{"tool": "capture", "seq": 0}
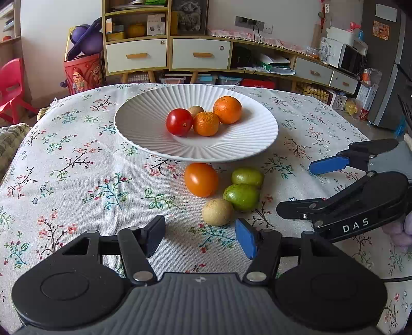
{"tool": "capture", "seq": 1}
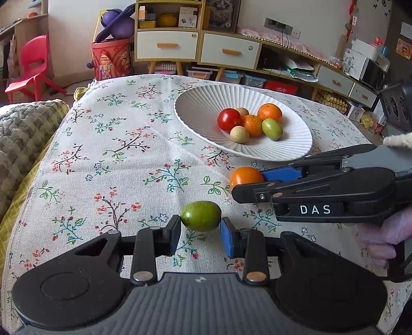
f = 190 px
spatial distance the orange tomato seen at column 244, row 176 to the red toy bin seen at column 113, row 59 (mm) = 1161
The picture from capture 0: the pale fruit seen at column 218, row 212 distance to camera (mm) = 152
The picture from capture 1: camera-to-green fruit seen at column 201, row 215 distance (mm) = 146
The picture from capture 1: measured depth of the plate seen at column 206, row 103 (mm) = 299
